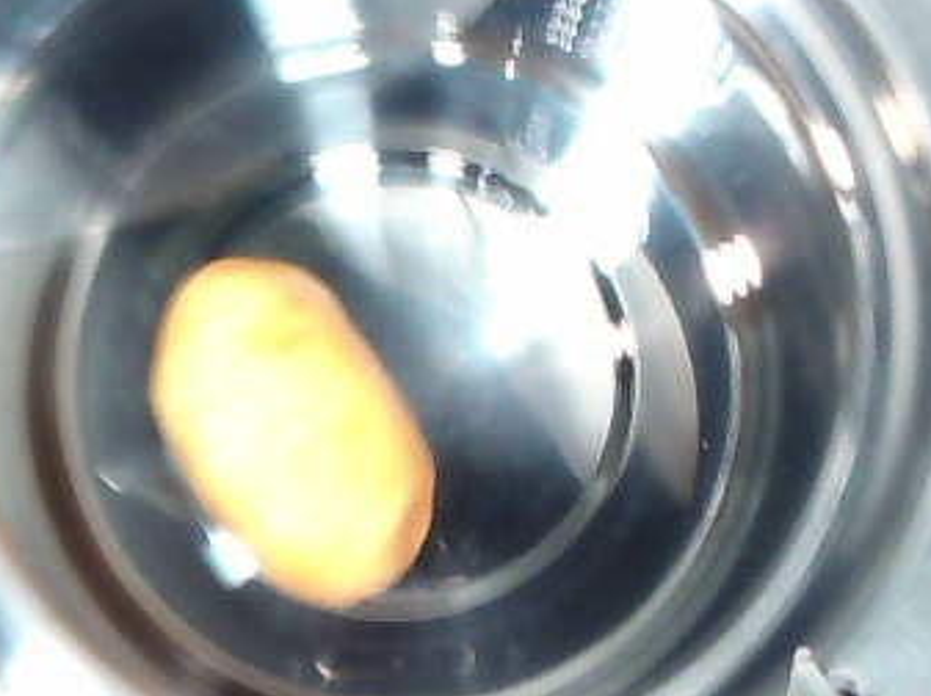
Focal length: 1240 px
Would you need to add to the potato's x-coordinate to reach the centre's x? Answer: yes
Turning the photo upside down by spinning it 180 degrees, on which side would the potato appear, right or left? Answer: right
